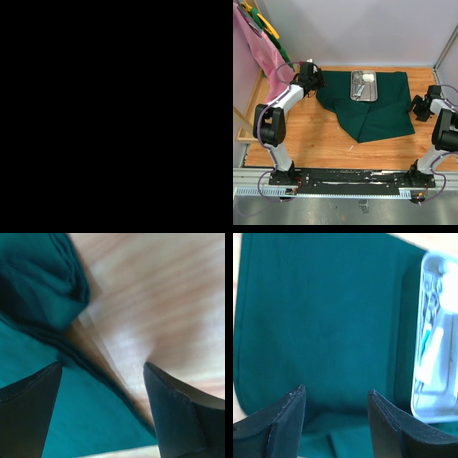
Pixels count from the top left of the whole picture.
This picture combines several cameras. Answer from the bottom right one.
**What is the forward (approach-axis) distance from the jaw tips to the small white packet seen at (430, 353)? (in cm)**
The forward distance from the fingertips along the gripper's pointing direction to the small white packet seen at (430, 353) is 15.4 cm.

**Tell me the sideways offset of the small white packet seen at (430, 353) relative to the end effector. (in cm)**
I need to move sideways to line up with the small white packet seen at (430, 353), and the move is 14.6 cm to the right.

